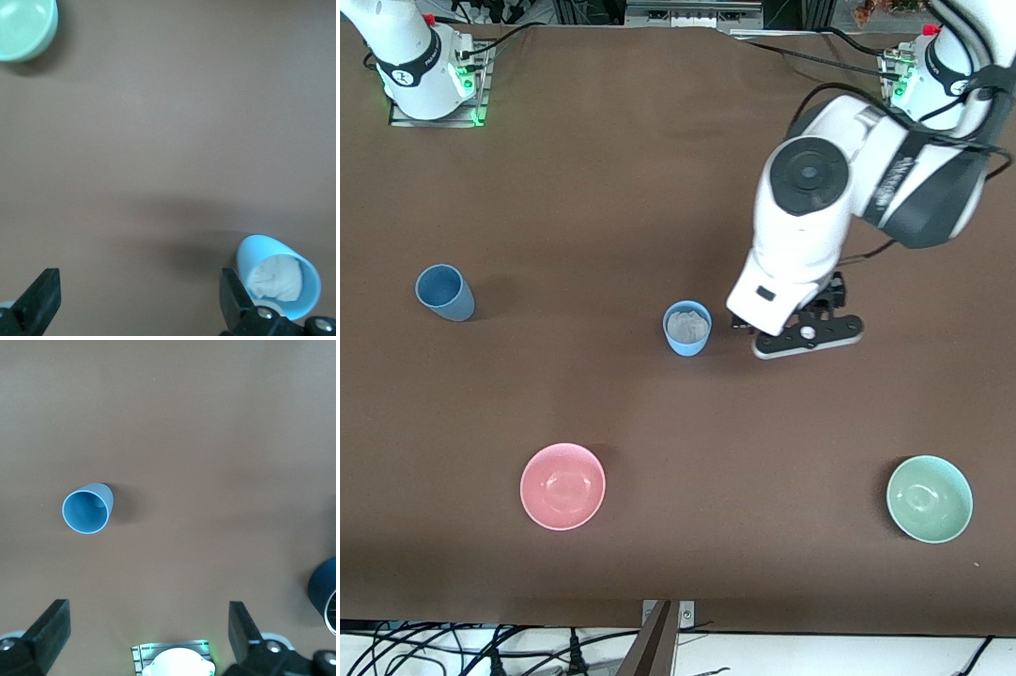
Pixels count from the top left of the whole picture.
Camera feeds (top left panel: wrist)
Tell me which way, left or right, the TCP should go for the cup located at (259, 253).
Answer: right
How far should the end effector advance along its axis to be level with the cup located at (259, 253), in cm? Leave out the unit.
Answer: 16.2
